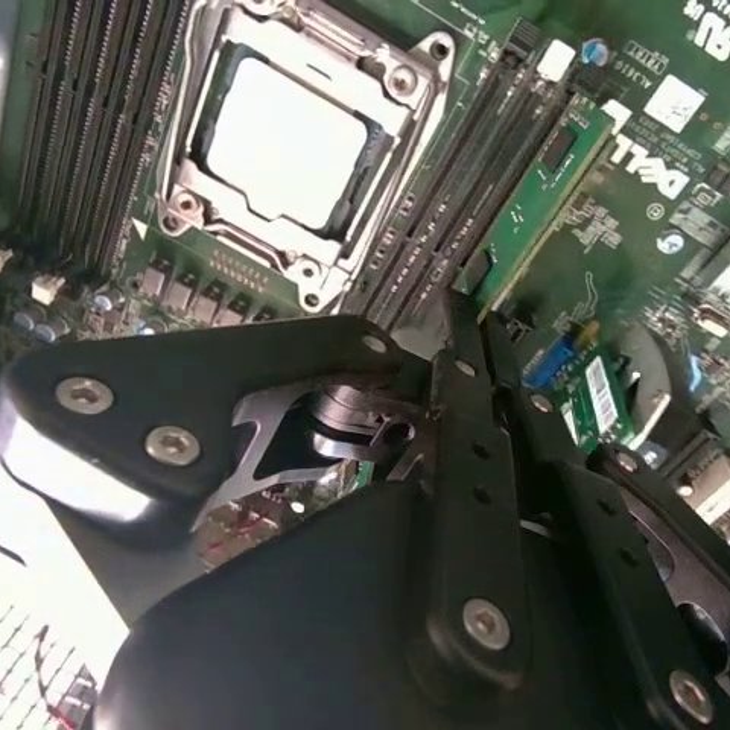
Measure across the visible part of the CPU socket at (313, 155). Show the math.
True size ≈ 7.7 cm
Edges: (175, 120), (408, 179)
Apparent size = √((408 − 175)² + (179 − 120)²) = 240 px
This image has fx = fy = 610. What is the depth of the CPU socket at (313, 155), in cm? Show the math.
Distance from the camera = focal length × true size ÷ apparent size = 610 × 7.7 ÷ 240 = 19.6 cm
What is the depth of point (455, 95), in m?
0.18
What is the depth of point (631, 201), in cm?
19.0
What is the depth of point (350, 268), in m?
0.21
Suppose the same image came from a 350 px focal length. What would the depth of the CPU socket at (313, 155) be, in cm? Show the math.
Distance from the camera = focal length × true size ÷ apparent size = 350 × 7.7 ÷ 240 = 11.2 cm
